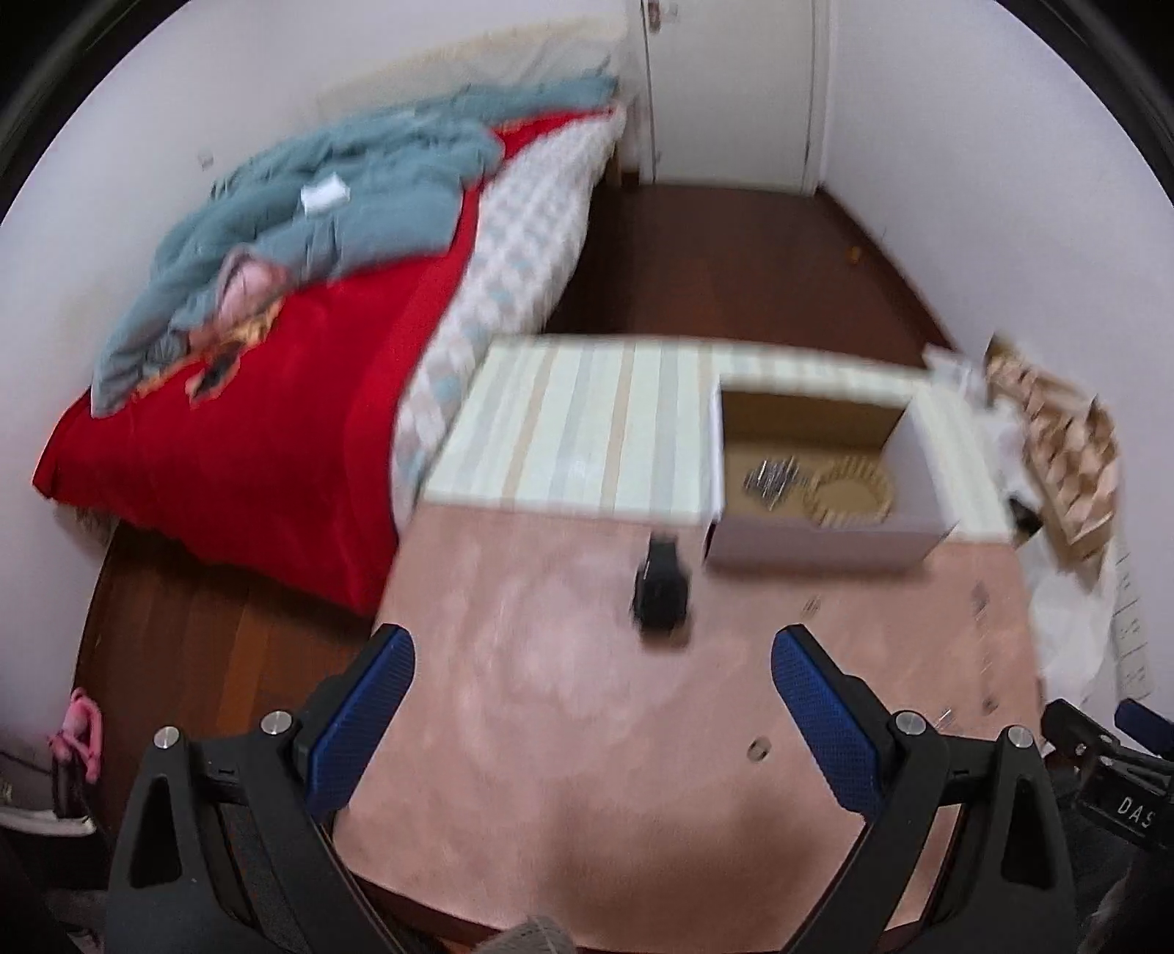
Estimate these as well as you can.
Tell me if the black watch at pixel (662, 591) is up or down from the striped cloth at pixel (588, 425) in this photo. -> Down.
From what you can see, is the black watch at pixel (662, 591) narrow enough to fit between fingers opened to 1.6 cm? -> No.
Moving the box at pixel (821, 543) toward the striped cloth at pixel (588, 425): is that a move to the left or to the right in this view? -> Left.
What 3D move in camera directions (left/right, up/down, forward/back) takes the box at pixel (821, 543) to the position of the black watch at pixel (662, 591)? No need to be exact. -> Left: 11 cm, down: 3 cm, back: 1 cm.
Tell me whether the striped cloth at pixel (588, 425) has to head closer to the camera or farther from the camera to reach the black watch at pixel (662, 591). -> Closer.
